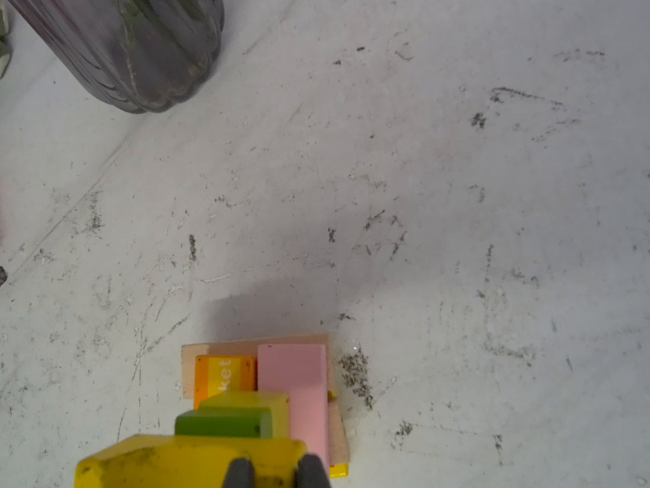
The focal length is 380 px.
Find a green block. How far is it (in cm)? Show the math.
Location: (246, 423)
Edges: (176, 420), (271, 423)
Size in pixels = √((271 - 176)² + (423 - 420)²) = 95 px
True size ≈ 3.2 cm
Distance from the camera = focal length × true size / size in pixels = 380 × 3.2 / 95 = 12.8 cm
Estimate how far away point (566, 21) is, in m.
0.199
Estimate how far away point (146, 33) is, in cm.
20.2
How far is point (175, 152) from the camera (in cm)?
24.4
